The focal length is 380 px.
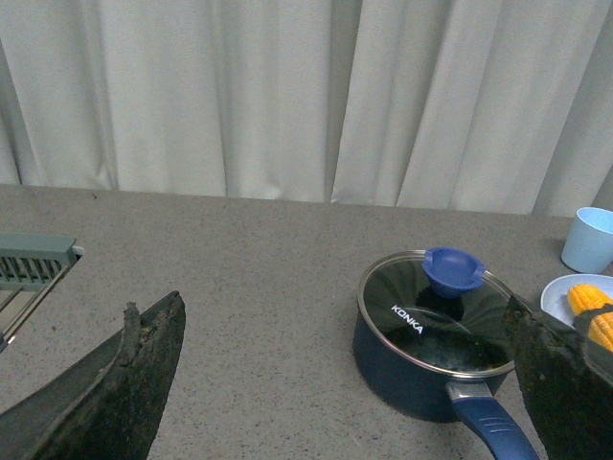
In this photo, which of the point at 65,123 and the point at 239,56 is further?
the point at 65,123

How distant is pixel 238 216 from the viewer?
66.4 centimetres

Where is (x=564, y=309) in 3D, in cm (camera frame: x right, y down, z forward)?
(34.8, 9.8, 51.0)

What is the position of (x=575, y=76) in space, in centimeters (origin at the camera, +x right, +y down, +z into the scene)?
(42.1, -25.0, 59.2)

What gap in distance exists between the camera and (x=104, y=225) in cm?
61.9

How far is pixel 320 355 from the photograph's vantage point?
0.427 meters

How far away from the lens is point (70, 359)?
1.337 feet

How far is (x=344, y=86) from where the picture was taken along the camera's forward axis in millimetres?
614

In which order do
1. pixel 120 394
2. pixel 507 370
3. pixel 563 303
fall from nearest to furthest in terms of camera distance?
1. pixel 120 394
2. pixel 507 370
3. pixel 563 303

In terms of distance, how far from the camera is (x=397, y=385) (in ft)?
1.161

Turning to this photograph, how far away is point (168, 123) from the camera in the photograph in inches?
25.28

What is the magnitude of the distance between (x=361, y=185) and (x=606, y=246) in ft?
1.257

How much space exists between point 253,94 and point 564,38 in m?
0.477

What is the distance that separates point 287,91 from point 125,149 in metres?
0.307

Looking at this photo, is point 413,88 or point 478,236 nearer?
point 413,88

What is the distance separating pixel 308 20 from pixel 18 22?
1.400 ft

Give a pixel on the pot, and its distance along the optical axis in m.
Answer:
(431,356), 0.333 m

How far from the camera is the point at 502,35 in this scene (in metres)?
0.569
